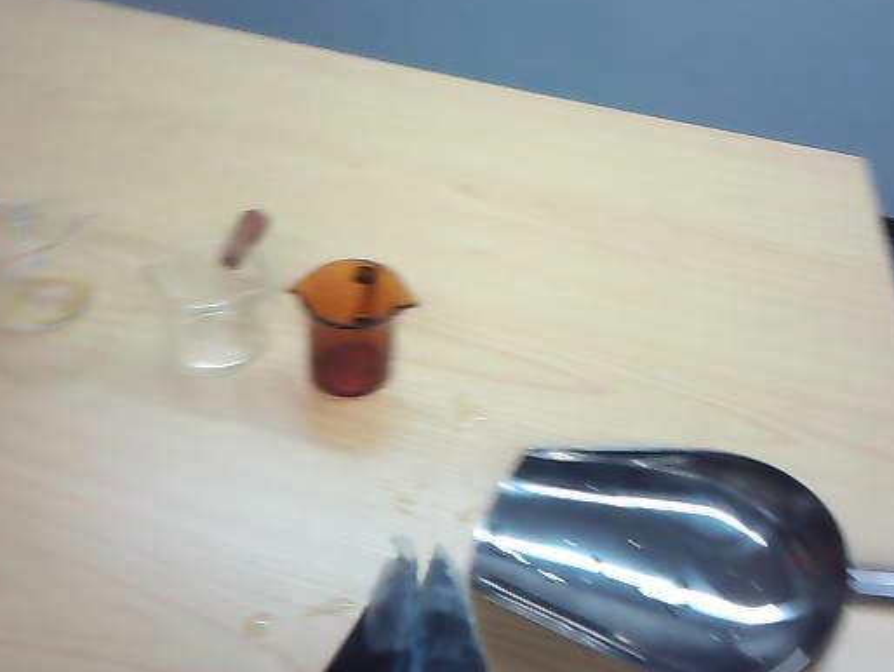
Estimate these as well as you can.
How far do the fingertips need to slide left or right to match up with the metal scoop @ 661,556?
0.084 metres to the right.
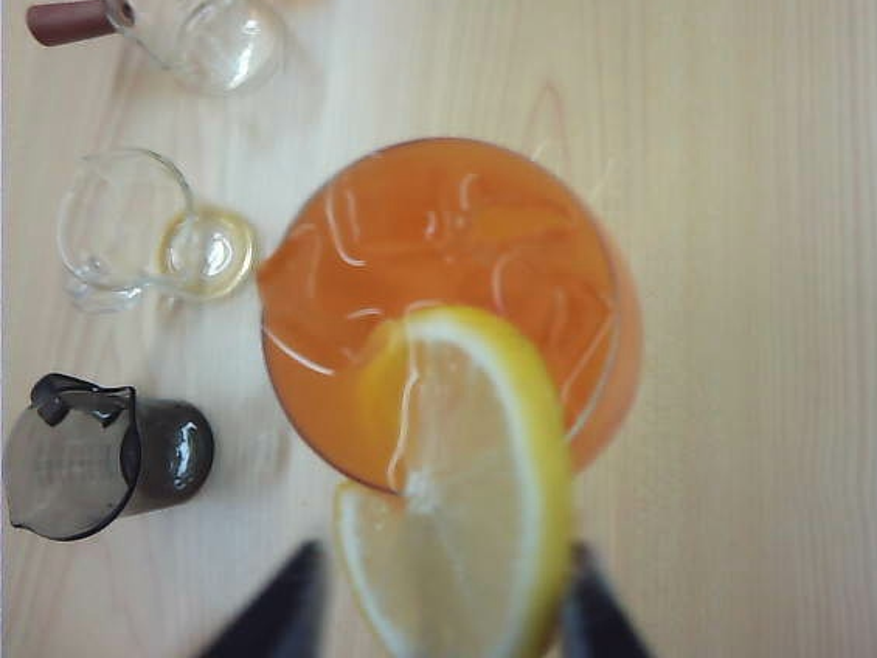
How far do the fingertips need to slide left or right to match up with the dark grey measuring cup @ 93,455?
0.171 metres to the left.
